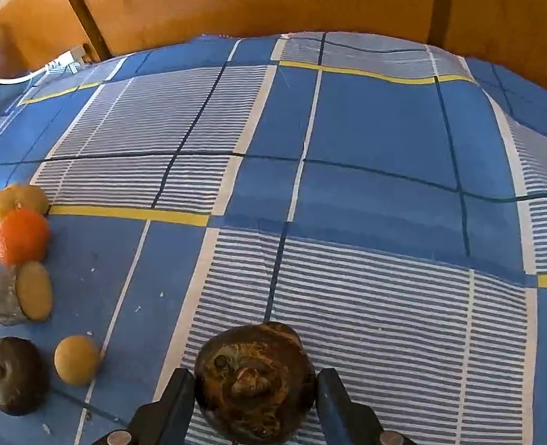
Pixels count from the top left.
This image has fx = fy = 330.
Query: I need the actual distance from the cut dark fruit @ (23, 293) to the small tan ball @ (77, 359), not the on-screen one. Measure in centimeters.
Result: It comes to 5.1 cm.
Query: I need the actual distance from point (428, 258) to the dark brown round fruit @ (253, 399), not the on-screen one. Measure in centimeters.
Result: It comes to 10.4 cm.
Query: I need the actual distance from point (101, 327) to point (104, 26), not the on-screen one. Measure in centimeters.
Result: It comes to 36.8 cm.
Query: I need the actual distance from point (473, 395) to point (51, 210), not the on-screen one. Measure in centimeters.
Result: It comes to 27.3 cm.
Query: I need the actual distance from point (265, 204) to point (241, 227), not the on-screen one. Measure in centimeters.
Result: It comes to 1.8 cm.
